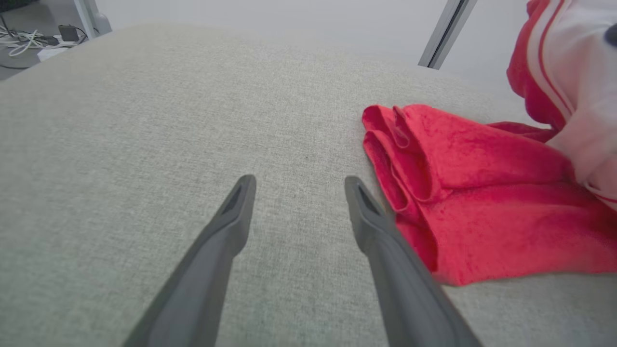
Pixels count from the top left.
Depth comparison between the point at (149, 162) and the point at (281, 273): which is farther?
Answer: The point at (149, 162)
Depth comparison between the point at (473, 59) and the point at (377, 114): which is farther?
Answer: The point at (473, 59)
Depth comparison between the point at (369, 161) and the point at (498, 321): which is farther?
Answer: The point at (369, 161)
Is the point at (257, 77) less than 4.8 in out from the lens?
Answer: No
